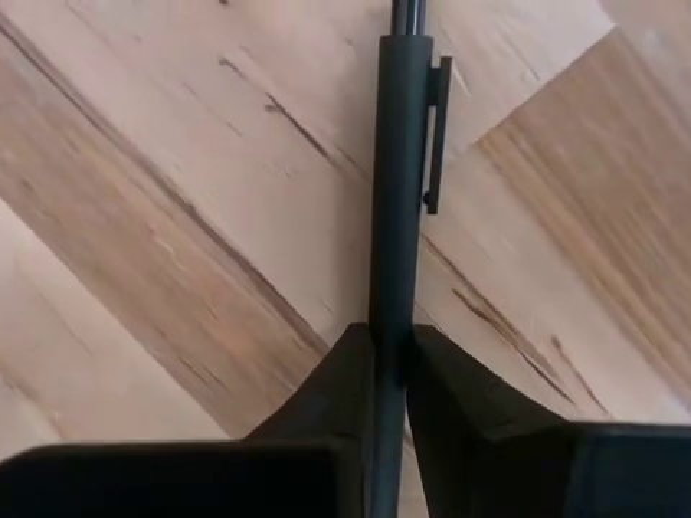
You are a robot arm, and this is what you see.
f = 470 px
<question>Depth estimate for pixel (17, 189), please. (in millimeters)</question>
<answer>Approximately 95 millimeters</answer>
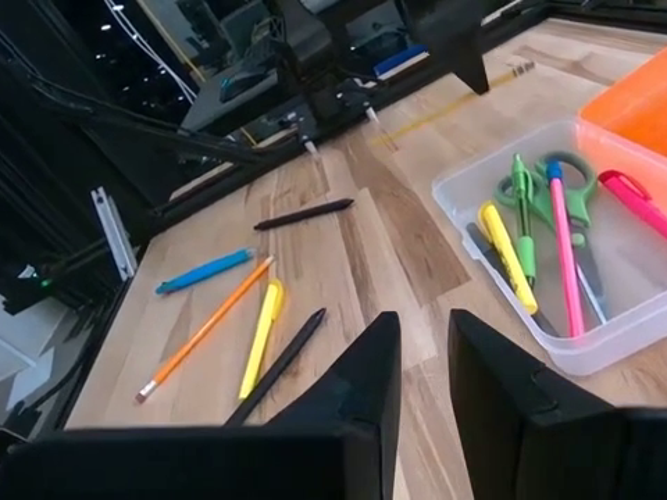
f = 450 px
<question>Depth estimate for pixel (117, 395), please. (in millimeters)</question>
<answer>Approximately 450 millimeters</answer>
